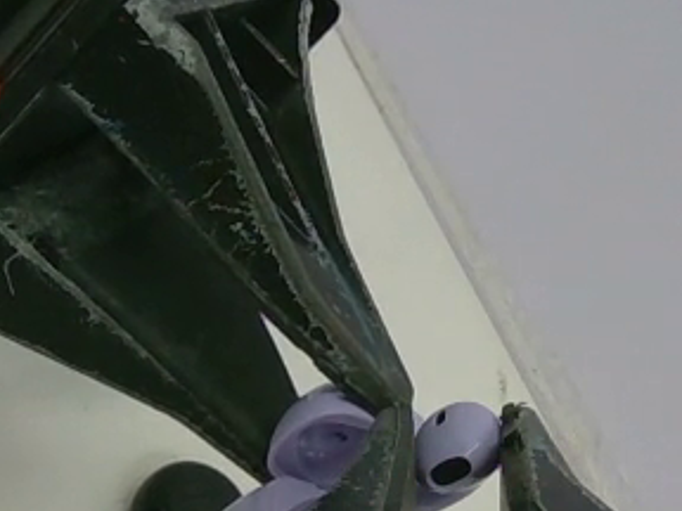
**So which is further, the surface at 332,86 or the surface at 261,509?**
The surface at 332,86.

**So which is further, the surface at 429,337 or the surface at 171,76?**
The surface at 429,337.

**Depth estimate for the surface at 496,147, please. [centimetres]**
Approx. 68.3 cm.

**The surface at 619,410 — depth? [centimetres]**
Approx. 61.3 cm.

**does the surface at 645,105 exceed 30 cm in distance from the camera
(yes/no)**
Yes.

**how far the surface at 261,509 from the surface at 645,105
[centimetres]**
Approx. 52.1 cm.

